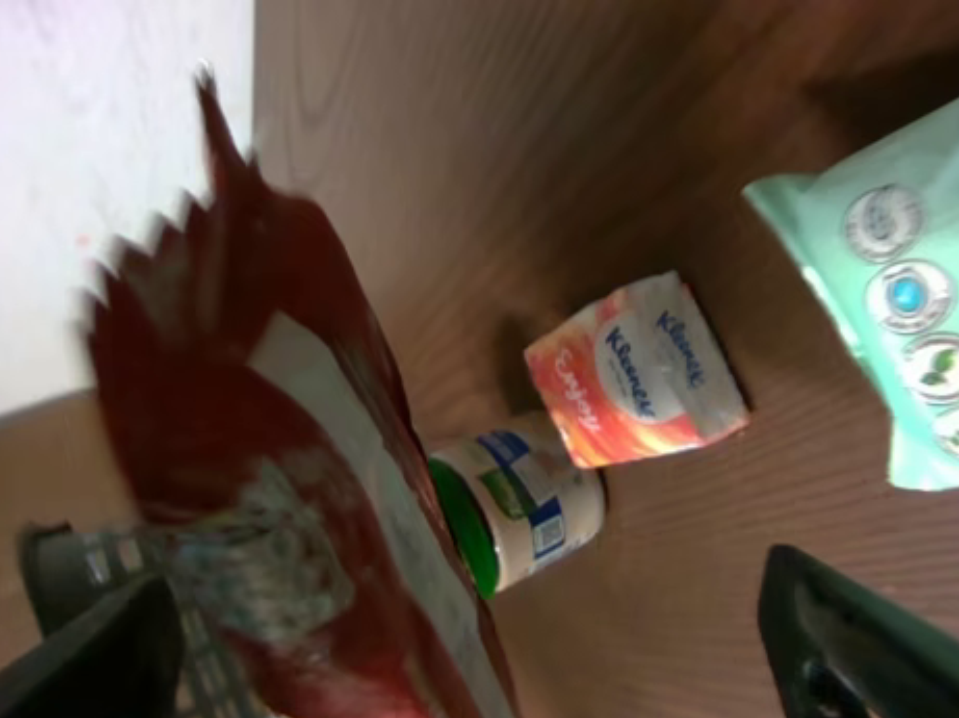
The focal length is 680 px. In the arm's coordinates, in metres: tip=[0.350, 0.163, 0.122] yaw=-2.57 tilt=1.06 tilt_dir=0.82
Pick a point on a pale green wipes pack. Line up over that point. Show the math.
Pale green wipes pack: pixel (953, 238)
Spot straight below the gripper: (892, 394)
Offset right in the image ≈ -0.003 m
Offset up in the image ≈ 0.033 m
Image right, in the arm's axes = (cos(yaw), sin(yaw)) = (cos(-2.57), sin(-2.57)) = (-0.841, -0.541)
Image up, in the arm's axes = (-sin(yaw), cos(yaw)) = (0.541, -0.841)
Move = offset right × image right + offset up × image up = -0.003 × (-0.841, -0.541) + 0.033 × (0.541, -0.841) = (0.020, -0.026) m
New position = tip + move = (0.350, 0.163) + (0.020, -0.026) = (0.370, 0.137) m
Length of the move = √(0.020² + (-0.026)²) = 0.033 m
Lined up before the move (within 0.02 m)? 0.033 ≥ 0.02, so no
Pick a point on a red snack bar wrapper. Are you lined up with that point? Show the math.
Red snack bar wrapper: pixel (265, 444)
Spot straight below the gripper: (892, 394)
Offset right in the image ≈ 0.006 m (as if seen from straight overhead; perspective puts the point's pixel left of the landing spot)
Offset up in the image ≈ 0.048 m (as if seen from straight overhead; perspective puts the point's pixel below the landing spot)
Image right, in the arm's axes = (cos(yaw), sin(yaw)) = (cos(-2.57), sin(-2.57)) = (-0.841, -0.541)
Image up, in the arm's axes = (-sin(yaw), cos(yaw)) = (0.541, -0.841)
Move = offset right × image right + offset up × image up = 0.006 × (-0.841, -0.541) + 0.048 × (0.541, -0.841) = (0.021, -0.044) m
New position = tip + move = (0.350, 0.163) + (0.021, -0.044) = (0.371, 0.119) m
Length of the move = √(0.021² + (-0.044)²) = 0.049 m
Lined up (within 0.02 m)? 0.049 ≥ 0.02, so no
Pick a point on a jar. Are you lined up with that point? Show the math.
Jar: pixel (519, 498)
Spot straight below the gripper: (892, 394)
Offset right in the image ≈ -0.101 m
Offset up in the image ≈ -0.118 m
Image right, in the arm's axes = (cos(yaw), sin(yaw)) = (cos(-2.57), sin(-2.57)) = (-0.841, -0.541)
Image up, in the arm's axes = (-sin(yaw), cos(yaw)) = (0.541, -0.841)
Move = offset right × image right + offset up × image up = -0.101 × (-0.841, -0.541) + (-0.118) × (0.541, -0.841) = (0.021, 0.154) m
New position = tip + move = (0.350, 0.163) + (0.021, 0.154) = (0.371, 0.317) m
Length of the move = √(0.021² + 0.154²) = 0.155 m
Lined up (within 0.02 m)? 0.155 ≥ 0.02, so no
